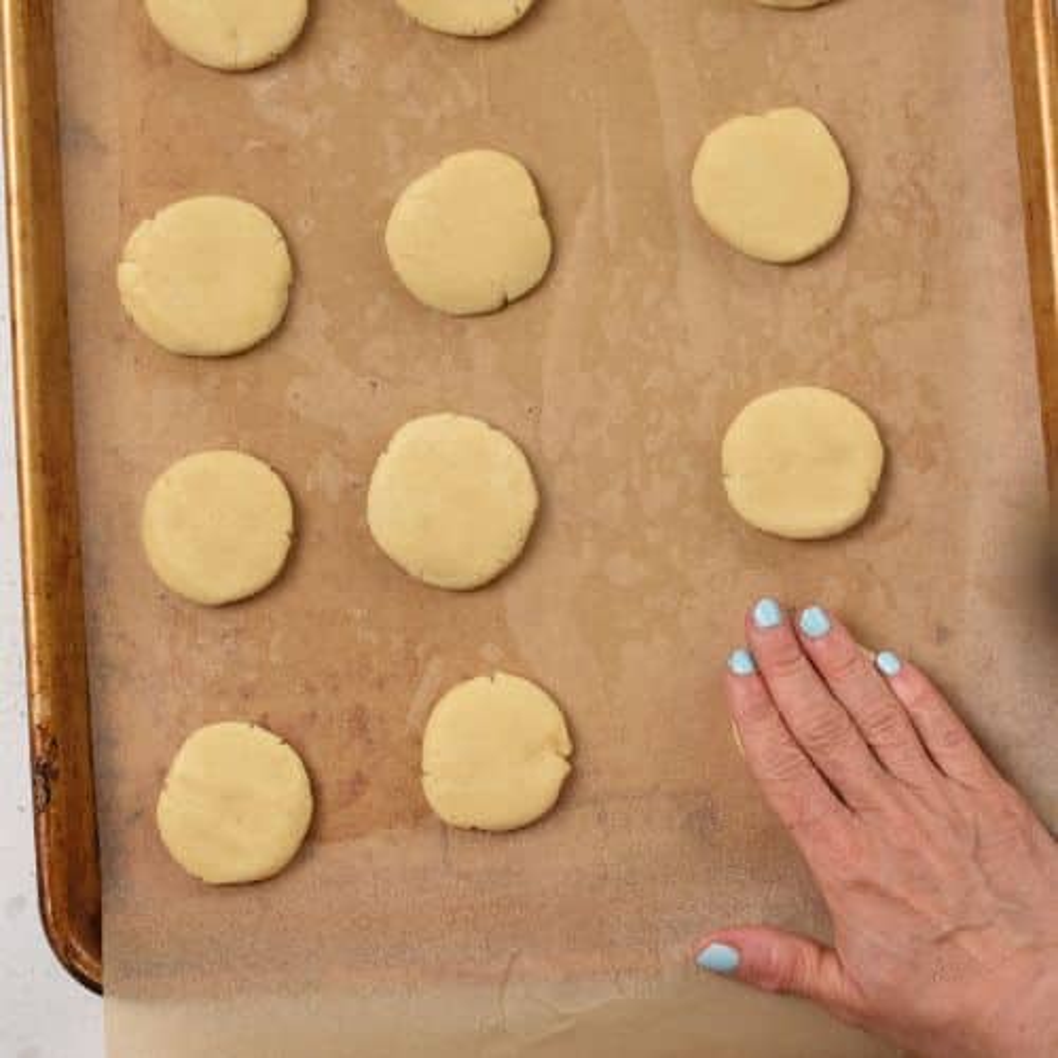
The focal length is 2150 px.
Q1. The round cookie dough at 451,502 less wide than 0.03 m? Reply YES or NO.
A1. NO.

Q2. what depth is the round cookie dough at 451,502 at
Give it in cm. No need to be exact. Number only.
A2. 69

